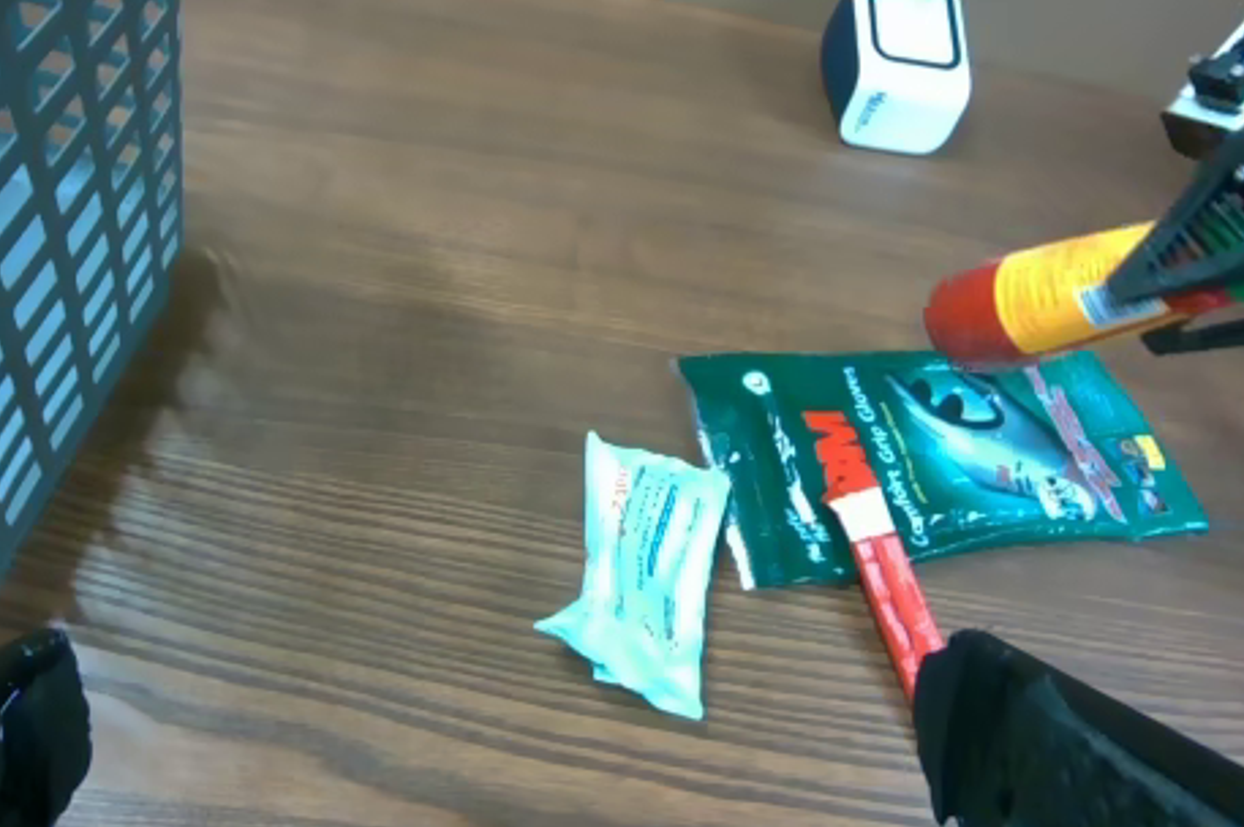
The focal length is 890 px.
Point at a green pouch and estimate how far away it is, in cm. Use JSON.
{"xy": [1016, 458], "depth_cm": 50.3}
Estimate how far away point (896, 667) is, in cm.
42.5
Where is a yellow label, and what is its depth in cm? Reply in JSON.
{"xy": [1060, 311], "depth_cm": 41.2}
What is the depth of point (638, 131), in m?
0.638
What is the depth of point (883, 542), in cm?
44.8
